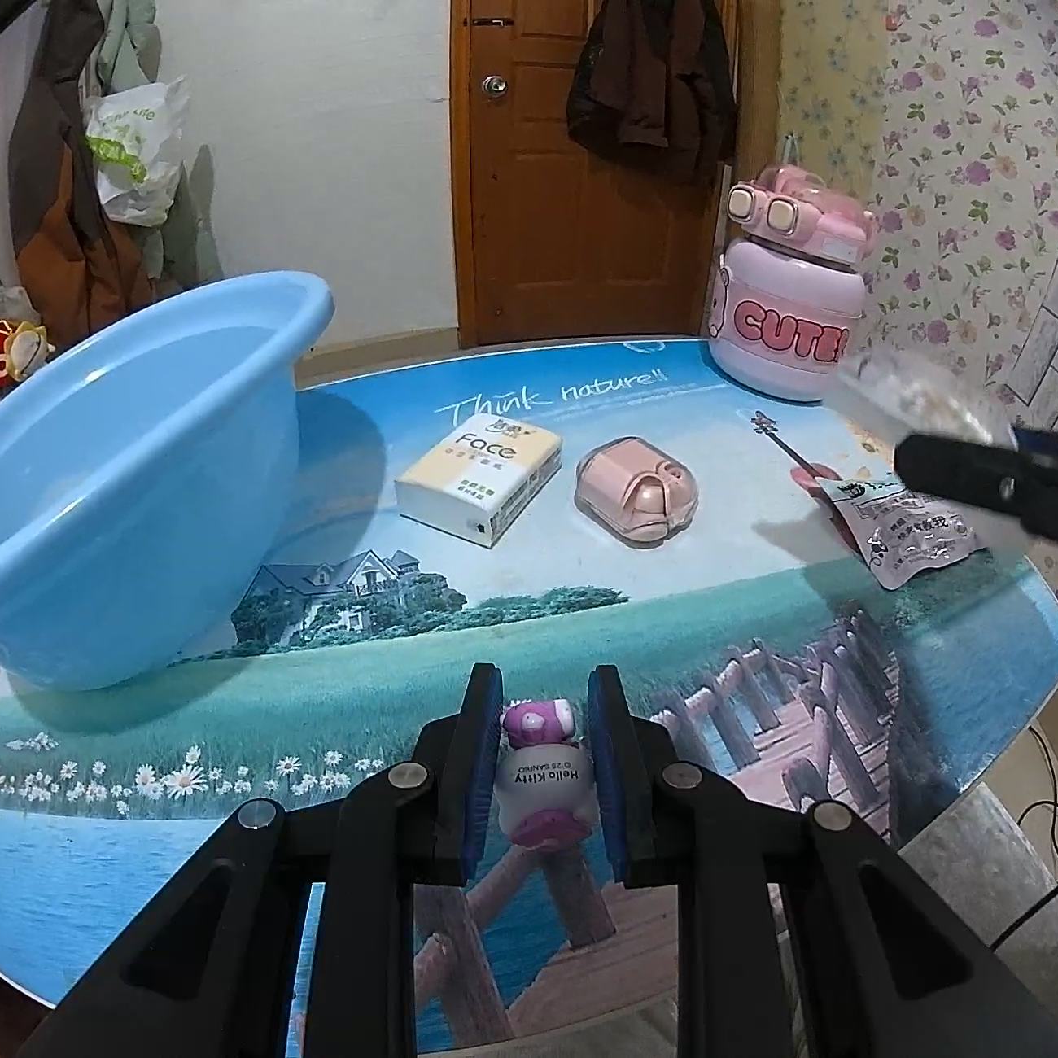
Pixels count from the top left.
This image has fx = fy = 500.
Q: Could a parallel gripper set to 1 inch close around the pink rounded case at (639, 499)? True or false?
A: false
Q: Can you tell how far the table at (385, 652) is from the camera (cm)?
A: roughly 16.5 centimeters
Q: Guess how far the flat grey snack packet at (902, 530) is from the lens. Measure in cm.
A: roughly 20.3 centimeters
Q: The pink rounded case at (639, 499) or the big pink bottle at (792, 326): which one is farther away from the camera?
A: the big pink bottle
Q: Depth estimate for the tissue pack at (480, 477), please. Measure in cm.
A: roughly 19.8 centimeters
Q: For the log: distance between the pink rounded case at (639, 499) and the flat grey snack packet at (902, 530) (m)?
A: roughly 0.140 meters
